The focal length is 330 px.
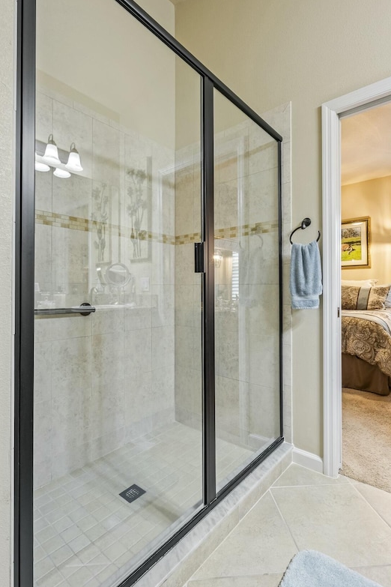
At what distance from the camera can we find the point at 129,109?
197 centimetres

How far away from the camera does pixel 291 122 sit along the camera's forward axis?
1.98 metres

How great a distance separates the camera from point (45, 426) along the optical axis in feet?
4.69

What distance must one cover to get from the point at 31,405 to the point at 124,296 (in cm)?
110

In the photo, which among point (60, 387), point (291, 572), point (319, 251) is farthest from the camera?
point (319, 251)

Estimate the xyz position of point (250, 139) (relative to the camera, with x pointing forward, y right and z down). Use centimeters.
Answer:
(188, 32, -89)

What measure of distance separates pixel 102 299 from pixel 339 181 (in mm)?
1479

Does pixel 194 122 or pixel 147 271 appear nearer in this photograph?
pixel 194 122

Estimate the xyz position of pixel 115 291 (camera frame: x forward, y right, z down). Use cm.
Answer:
(185, -44, -2)

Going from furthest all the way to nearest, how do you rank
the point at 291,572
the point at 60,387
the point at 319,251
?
the point at 319,251 → the point at 60,387 → the point at 291,572

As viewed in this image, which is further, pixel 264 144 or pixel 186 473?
pixel 264 144

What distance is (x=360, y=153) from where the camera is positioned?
3.79 m

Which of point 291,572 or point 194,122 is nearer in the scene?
point 291,572

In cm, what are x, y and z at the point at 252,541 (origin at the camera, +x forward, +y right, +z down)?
(144, 23, 102)

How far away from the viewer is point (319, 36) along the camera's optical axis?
185 cm

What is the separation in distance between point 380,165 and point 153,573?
15.4 ft

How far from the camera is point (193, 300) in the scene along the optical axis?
1711mm

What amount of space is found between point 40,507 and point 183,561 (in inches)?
21.4

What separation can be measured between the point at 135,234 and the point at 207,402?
3.30 feet

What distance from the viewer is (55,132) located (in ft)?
4.90

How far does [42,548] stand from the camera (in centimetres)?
101

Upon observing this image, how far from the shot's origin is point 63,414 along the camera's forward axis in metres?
1.61

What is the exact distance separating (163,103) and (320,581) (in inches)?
94.2
